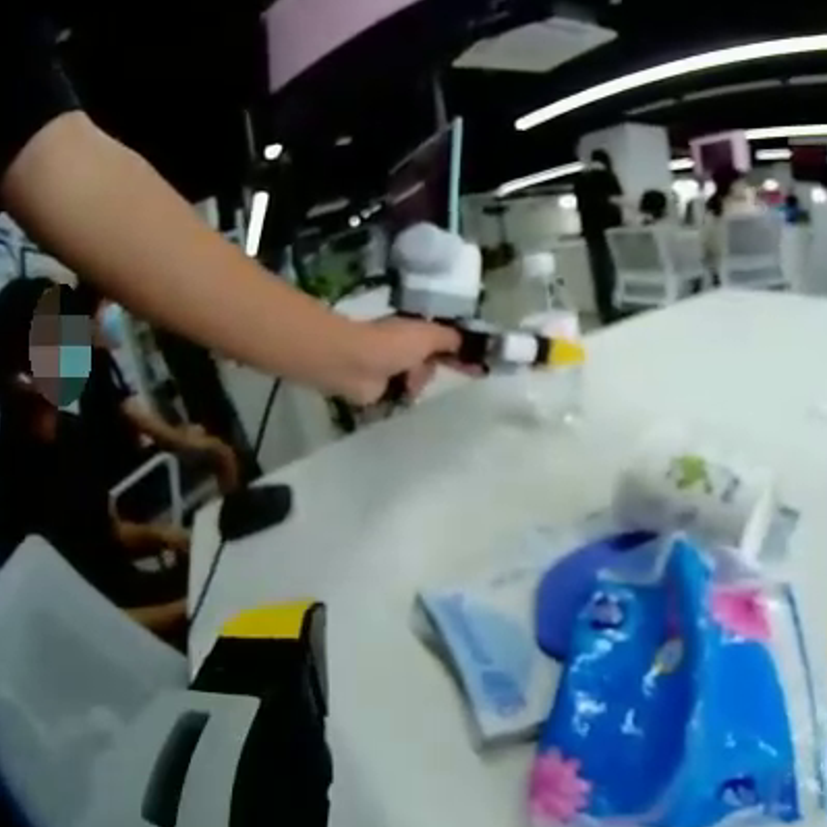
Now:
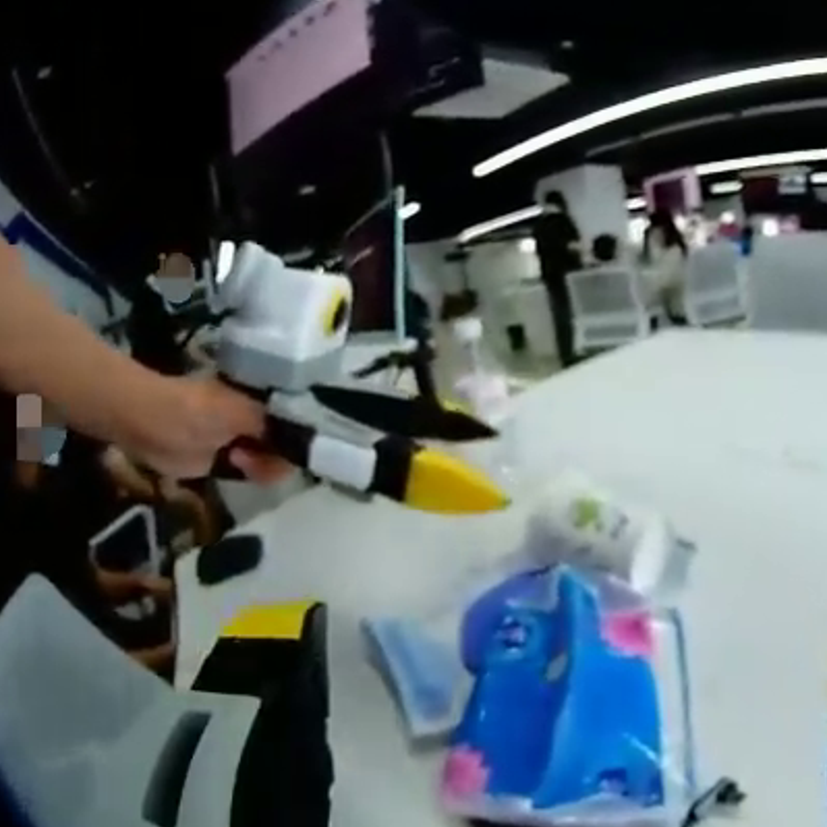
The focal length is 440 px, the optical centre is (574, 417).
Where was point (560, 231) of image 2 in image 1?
[604, 187]
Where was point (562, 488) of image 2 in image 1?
[659, 441]
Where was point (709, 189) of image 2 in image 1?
[756, 155]
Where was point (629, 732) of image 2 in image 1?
[754, 733]
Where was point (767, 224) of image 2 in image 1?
[816, 193]
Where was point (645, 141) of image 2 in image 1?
[689, 104]
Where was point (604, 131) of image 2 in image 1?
[649, 91]
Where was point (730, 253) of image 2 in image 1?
[776, 221]
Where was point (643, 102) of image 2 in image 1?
[690, 63]
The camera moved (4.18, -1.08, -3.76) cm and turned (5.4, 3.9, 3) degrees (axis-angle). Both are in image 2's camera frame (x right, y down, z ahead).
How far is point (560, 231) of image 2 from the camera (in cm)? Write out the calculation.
Match in image 1: (604, 187)
Lens distortion: too large to triangulate
Depth: about 326.8 cm
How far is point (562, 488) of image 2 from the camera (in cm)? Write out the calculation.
Match in image 1: (659, 441)
Lens distortion: small
With the camera's turn undone = (659, 441) rotated by (-5.4, -3.9, -3) degrees = (631, 479)
Disparity in x = 631 - 562 = 69 px
Pixels from centre = 631 - 574 = 57 px
Depth = (focal length * move right - pixels from centre * move ahead) / disparity = (440 * 4.18 - 57 * (-3.76)) / 69 = (1839.2 - (-214.32)) / 69 = 2053.52 / 69 = 29.8 cm
